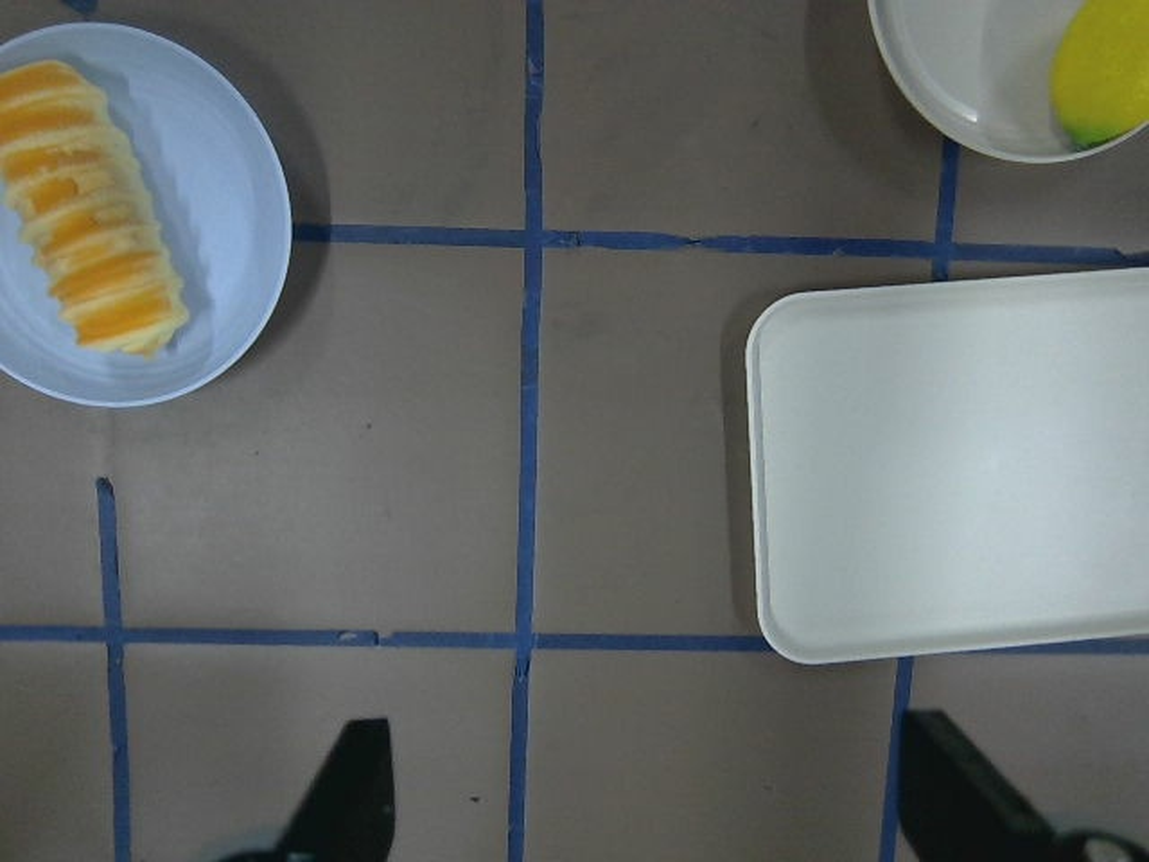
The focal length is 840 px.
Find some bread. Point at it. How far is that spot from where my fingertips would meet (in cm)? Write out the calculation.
Where the fingertips would meet: at (639, 731), depth: about 16.0 cm
Bread: at (69, 169), depth: about 42.0 cm
Ahead = object depth - fingertip depth = 42.0 - 16.0 = 26.0 cm
Right of the fingertips: about -26.9 cm
Down from the fingertips: about -19.0 cm
Straight-line distance = sqrt(ahead^2 + right^2 + down^2) = sqrt(26.0^2 + (-26.9)^2 + (-19.0)^2) = 42.0 cm
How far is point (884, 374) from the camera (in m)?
0.487
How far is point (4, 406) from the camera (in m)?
0.478
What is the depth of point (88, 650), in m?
0.497
